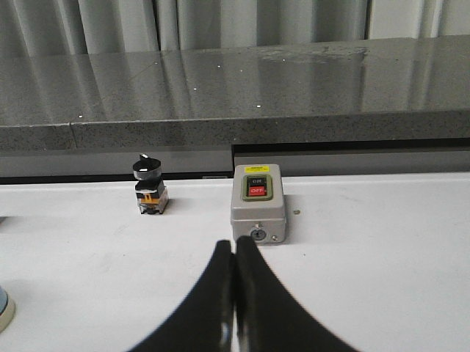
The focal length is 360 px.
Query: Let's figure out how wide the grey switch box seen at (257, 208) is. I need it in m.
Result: Around 0.055 metres, I'd say.
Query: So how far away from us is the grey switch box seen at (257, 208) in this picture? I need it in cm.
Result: 37.4 centimetres from the camera.
